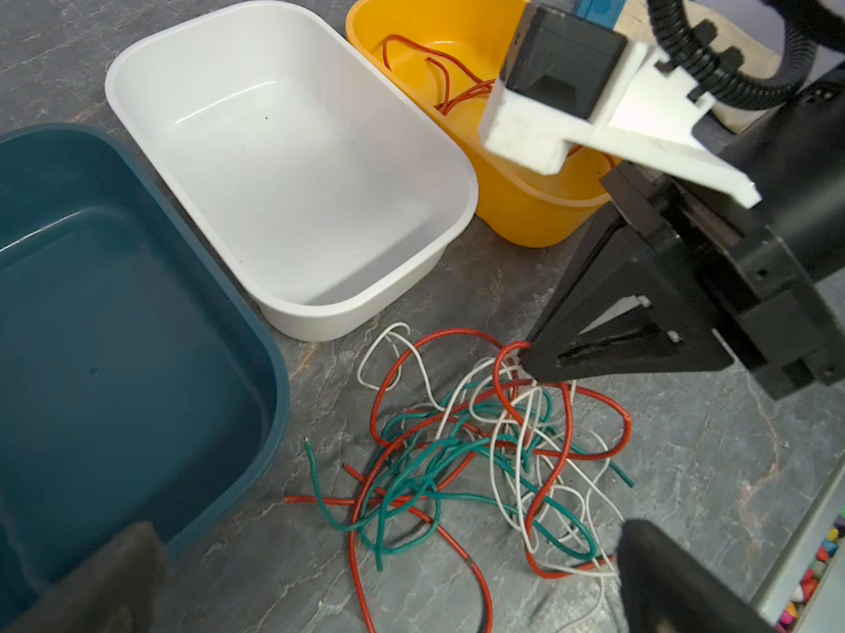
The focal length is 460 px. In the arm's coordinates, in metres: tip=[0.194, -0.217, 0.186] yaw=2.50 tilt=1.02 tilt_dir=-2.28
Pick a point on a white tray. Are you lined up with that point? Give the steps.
White tray: at (319, 179)
Spot straight below the gripper: (340, 580)
Error right in the picture ≈ -0.026 m
Error up in the picture ≈ 0.253 m
Picture right, in the arm's axes = (cos(yaw), sin(yaw)) = (cos(2.50), sin(2.50)) = (-0.801, 0.598)
Picture up, in the arm's axes = (-sin(yaw), cos(yaw)) = (-0.598, -0.801)
Move = error right × picture right + error up × picture up = -0.026 × (-0.801, 0.598) + 0.253 × (-0.598, -0.801) = (-0.130, -0.218) m
Goal = tip + move = (0.194, -0.217) + (-0.130, -0.218) = (0.064, -0.435) m
Distance to move = √((-0.130)² + (-0.218)²) = 0.254 m
Lined up (within 0.02 m)? 0.254 ≥ 0.02, so no
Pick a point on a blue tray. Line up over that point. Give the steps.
Blue tray: at (41, 363)
Spot straight below the gripper: (340, 580)
Error right in the picture ≈ -0.180 m
Error up in the picture ≈ 0.104 m
Picture right, in the arm's axes = (cos(yaw), sin(yaw)) = (cos(2.50), sin(2.50)) = (-0.801, 0.598)
Picture up, in the arm's axes = (-sin(yaw), cos(yaw)) = (-0.598, -0.801)
Move = error right × picture right + error up × picture up = -0.180 × (-0.801, 0.598) + 0.104 × (-0.598, -0.801) = (0.082, -0.191) m
Goal = tip + move = (0.194, -0.217) + (0.082, -0.191) = (0.276, -0.408) m
Distance to move = √(0.082² + (-0.191)²) = 0.208 m
Lined up to begin with (within 0.02 m)? 0.208 ≥ 0.02, so no
